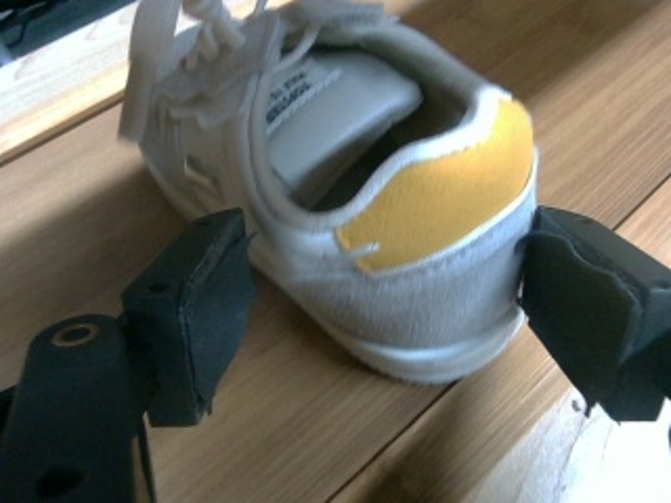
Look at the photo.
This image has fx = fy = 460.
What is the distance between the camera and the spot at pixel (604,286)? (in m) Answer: ~0.074m
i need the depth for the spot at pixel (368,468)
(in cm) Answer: ~12.1cm
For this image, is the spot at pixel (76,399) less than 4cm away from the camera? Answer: no
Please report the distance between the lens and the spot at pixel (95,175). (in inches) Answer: ~8.2in
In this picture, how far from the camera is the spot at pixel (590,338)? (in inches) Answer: ~3.1in
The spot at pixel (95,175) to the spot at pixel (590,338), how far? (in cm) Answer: ~20.7cm
